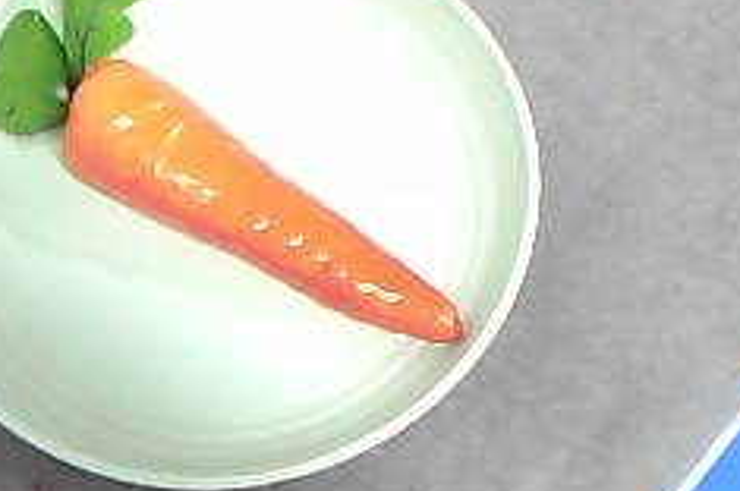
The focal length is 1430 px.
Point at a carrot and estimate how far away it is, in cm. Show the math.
Location: (149, 143)
Edge pixels: (70, 101), (458, 309)
Apparent size = sqrt((458 - 70)^2 + (309 - 101)^2) = 440 px
Actual size ≈ 14.0 cm
Distance = focal length * actual size / apparent size = 1430 * 14.0 / 440 = 45.5 cm
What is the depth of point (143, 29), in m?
0.485
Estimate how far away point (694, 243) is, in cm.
45.9
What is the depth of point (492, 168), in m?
0.460
